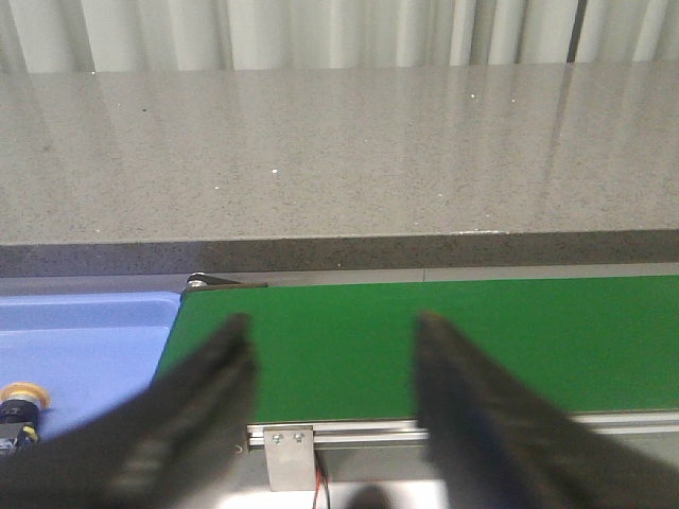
### Where along the depth axis is the surface at (485, 413), counting from the camera (cm)? Return JSON.
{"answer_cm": 7.9}

### how far away is the surface at (87, 467) from the surface at (101, 439)
Report lengths in cm. Return JSON.
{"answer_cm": 0.7}

### What's the depth to the surface at (563, 389) (cm)? Return JSON.
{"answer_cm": 37.3}

